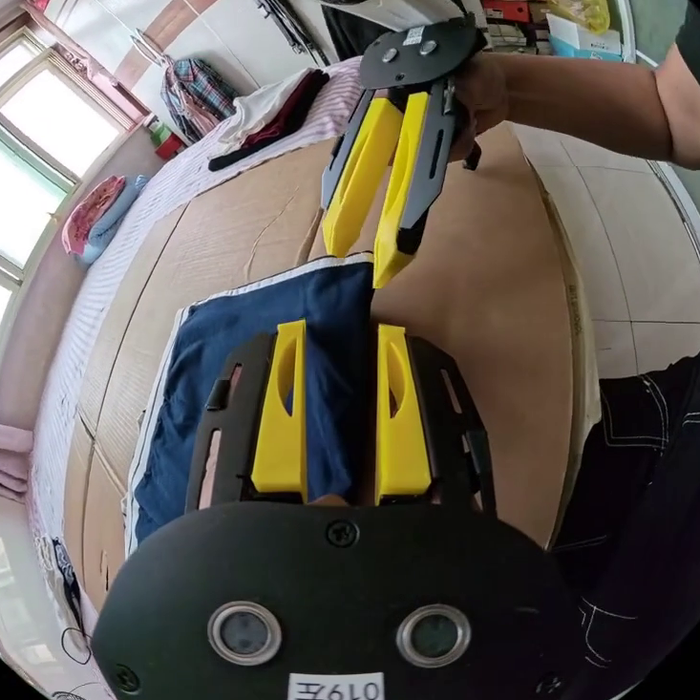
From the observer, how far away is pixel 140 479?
0.293 m

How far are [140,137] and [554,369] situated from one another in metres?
3.439

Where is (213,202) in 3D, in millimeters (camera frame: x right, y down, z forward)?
(-340, -363, 550)

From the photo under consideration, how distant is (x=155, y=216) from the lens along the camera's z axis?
899 millimetres

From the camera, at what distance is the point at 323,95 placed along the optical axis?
1.870ft

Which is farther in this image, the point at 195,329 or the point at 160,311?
the point at 160,311

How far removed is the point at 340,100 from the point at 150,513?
0.948 metres

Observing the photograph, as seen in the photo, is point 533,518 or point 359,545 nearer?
point 359,545

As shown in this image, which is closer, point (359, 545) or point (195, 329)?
point (359, 545)

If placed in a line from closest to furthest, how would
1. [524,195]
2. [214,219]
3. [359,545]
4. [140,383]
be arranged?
[359,545]
[524,195]
[140,383]
[214,219]

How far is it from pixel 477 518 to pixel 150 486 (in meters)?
0.406

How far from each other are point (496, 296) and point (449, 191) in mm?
154

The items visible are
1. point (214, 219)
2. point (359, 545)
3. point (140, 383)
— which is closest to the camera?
point (359, 545)

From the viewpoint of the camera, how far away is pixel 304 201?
1.244ft

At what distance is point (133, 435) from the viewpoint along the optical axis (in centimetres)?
38.4

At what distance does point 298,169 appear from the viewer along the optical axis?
425mm

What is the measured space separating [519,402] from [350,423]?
0.135 m

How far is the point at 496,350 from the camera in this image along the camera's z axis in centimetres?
20.7

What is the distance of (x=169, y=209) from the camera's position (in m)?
0.746

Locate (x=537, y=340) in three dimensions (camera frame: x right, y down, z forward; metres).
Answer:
(0.157, -0.005, 0.195)

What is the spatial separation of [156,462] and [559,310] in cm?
49.6

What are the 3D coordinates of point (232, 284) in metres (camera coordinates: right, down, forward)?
(-0.183, -0.101, 0.385)

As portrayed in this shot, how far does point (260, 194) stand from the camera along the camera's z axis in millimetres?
451
